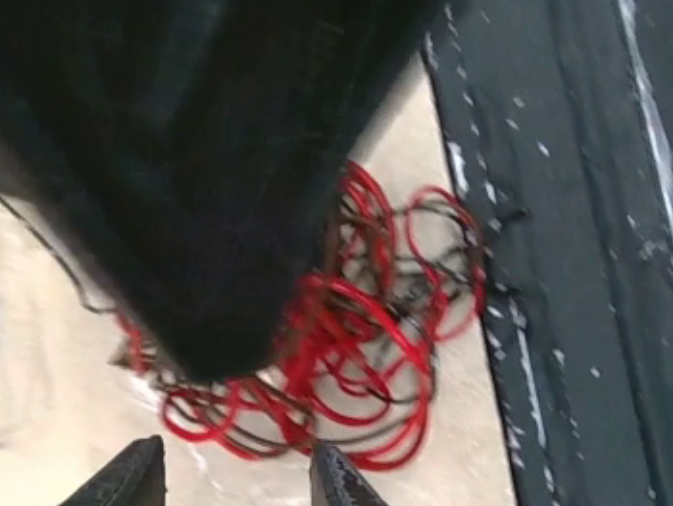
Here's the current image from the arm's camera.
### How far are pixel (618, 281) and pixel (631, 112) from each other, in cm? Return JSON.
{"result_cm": 5.4}

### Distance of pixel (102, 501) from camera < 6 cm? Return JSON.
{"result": false}

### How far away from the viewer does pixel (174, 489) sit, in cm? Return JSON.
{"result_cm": 25.7}

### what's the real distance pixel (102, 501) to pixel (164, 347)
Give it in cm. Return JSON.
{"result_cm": 4.2}

